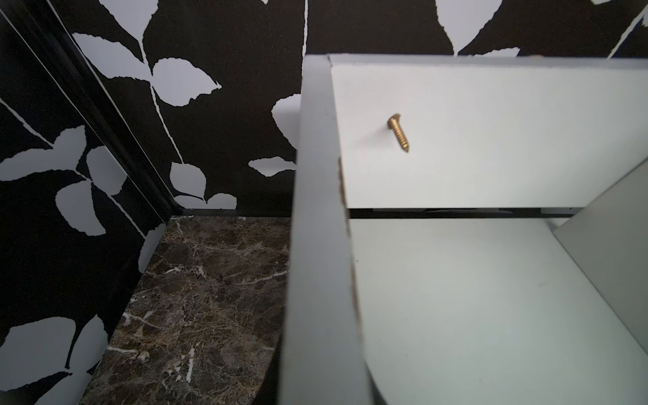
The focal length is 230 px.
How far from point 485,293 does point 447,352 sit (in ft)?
0.148

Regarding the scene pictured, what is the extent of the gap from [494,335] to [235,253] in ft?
1.323

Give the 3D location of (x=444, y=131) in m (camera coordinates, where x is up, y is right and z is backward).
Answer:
(0.031, 0.063, -0.114)

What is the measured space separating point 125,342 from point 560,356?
491 millimetres

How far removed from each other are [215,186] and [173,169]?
8.0cm

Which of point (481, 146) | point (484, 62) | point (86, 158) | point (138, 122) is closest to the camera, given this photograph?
point (484, 62)

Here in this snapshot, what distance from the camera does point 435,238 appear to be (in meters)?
0.163

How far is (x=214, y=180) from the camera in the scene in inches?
18.30

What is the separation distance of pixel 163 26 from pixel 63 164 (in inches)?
8.76

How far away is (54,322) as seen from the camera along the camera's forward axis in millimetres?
301

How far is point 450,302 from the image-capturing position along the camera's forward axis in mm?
136

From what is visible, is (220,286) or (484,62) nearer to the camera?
(484,62)

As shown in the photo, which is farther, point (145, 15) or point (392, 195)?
point (145, 15)

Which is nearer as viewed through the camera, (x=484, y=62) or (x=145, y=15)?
(x=484, y=62)

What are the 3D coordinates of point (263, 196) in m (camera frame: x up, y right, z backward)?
(0.000, -0.120, -0.499)

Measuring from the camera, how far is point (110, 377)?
31.5cm

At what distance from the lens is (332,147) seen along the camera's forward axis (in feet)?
0.209

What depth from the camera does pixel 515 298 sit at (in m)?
0.139

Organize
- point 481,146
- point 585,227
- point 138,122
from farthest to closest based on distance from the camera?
point 138,122, point 585,227, point 481,146

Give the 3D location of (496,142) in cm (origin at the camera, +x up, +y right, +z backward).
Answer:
(2.7, 9.4, -11.9)

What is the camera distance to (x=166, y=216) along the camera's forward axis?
0.499 metres

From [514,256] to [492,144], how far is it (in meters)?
0.086

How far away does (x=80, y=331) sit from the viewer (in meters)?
0.334
